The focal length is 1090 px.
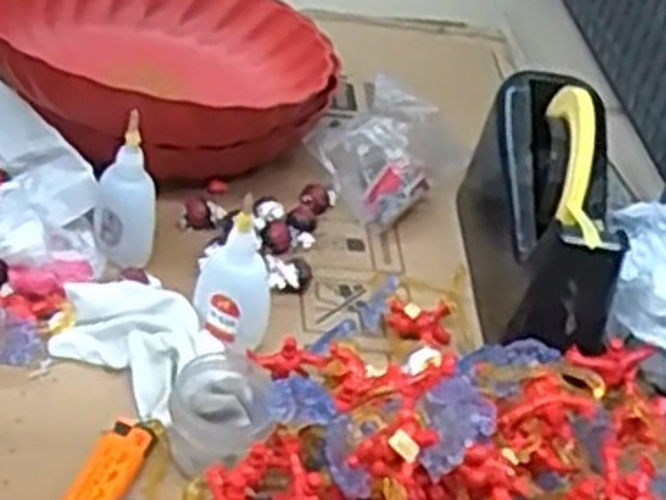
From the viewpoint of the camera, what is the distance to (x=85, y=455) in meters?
0.56

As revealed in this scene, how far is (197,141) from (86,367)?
17.4 centimetres

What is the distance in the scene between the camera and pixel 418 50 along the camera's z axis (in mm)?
1009

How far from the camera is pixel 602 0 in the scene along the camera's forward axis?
997 mm

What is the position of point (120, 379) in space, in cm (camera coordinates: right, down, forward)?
(-12.2, 7.5, 62.0)

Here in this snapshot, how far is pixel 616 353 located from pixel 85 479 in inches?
12.20

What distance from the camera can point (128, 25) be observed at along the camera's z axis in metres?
0.88

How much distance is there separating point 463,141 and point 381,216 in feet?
0.52

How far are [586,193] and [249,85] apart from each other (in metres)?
0.30

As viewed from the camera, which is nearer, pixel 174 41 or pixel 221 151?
pixel 221 151

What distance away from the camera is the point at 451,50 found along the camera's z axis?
101.6 centimetres

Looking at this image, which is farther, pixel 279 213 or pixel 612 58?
pixel 612 58

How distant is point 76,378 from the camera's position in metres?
0.62

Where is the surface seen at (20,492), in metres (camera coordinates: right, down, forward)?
(-0.159, 0.124, 0.548)

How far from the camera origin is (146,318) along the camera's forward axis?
63.7cm

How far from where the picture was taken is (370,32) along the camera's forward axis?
40.24 inches

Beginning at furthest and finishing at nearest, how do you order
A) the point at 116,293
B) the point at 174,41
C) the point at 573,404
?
the point at 174,41, the point at 116,293, the point at 573,404

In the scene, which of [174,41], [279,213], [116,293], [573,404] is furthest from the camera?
[174,41]

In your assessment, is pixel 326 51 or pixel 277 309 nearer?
pixel 277 309

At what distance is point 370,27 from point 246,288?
469 millimetres

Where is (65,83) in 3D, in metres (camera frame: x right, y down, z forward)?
(-0.174, -0.109, 0.693)

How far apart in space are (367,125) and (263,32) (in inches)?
5.60

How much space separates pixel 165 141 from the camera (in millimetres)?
704
